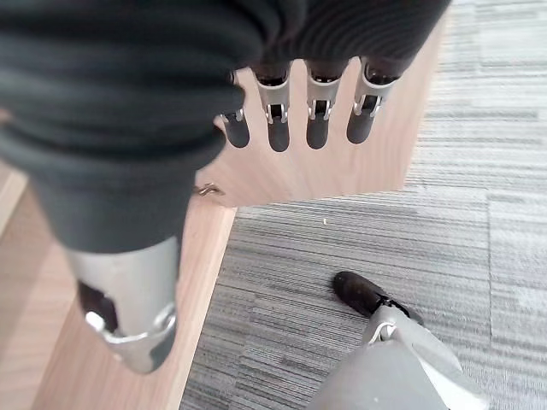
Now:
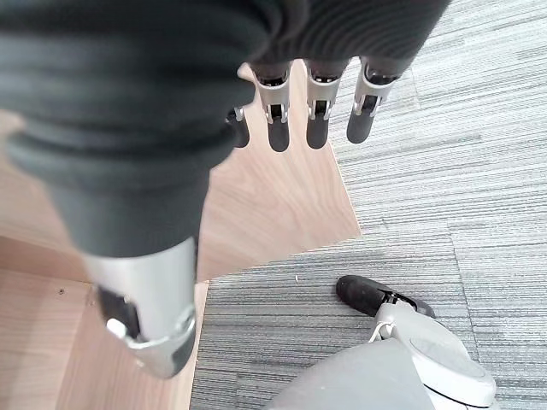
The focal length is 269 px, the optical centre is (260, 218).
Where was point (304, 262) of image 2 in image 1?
[335, 208]
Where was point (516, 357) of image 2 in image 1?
[526, 322]
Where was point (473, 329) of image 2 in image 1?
[490, 292]
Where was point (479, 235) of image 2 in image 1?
[516, 209]
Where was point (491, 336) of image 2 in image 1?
[507, 301]
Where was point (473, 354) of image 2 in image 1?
[486, 314]
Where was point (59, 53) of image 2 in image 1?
on the gripper
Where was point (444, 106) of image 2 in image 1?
[506, 78]
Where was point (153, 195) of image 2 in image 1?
on the gripper
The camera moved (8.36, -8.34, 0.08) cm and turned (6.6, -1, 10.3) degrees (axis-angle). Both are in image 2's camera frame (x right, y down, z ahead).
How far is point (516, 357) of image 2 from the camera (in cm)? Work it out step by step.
Same point in image 1: (526, 322)
Lens distortion: small
With the camera's turn undone = (526, 322) rotated by (-6.6, 1, -10.3) degrees = (565, 307)
Parallax in y = 307 - 357 = -50 px
Pixels from centre = 307 - 218 = 89 px
Depth = (focal length * move down - pixels from centre * move ahead) / parallax = (269 * (-8.34) - 89 * 0.08) / (-50) = (-2243.46 - 7.12) / (-50) = -2250.58 / (-50) = 45.0 cm
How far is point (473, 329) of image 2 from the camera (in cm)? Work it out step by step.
Same point in image 1: (490, 292)
Lens distortion: small
With the camera's turn undone = (490, 292) rotated by (-6.6, 1, -10.3) degrees = (518, 282)
Parallax in y = 282 - 329 = -47 px
Pixels from centre = 282 - 218 = 64 px
Depth = (focal length * move down - pixels from centre * move ahead) / parallax = (269 * (-8.34) - 64 * 0.08) / (-47) = (-2243.46 - 5.12) / (-47) = -2248.58 / (-47) = 47.8 cm
